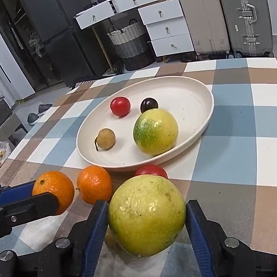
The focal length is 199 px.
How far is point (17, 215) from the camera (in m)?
0.120
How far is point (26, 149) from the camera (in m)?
0.391
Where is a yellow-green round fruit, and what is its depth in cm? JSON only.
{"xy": [147, 215], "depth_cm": 9.8}
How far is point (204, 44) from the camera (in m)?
1.401
